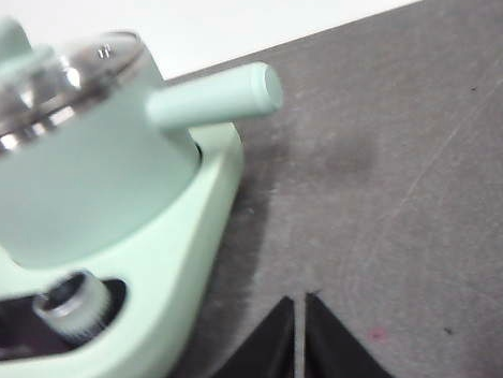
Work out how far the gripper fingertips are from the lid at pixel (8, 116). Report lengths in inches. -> approx 9 inches
